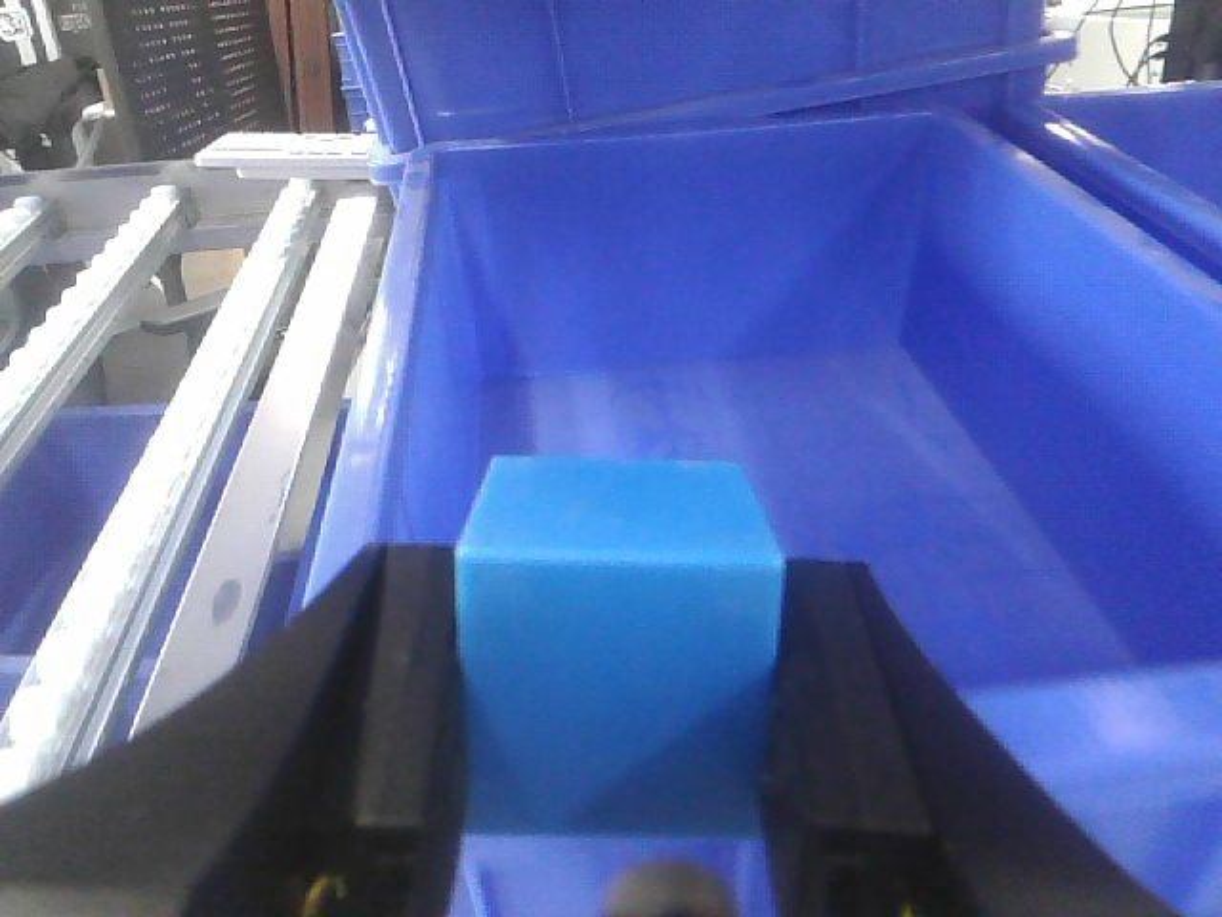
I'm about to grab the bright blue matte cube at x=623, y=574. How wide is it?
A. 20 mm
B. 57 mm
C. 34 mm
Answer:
C. 34 mm
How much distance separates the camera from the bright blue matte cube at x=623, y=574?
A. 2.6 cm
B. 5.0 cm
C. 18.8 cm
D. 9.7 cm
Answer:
D. 9.7 cm
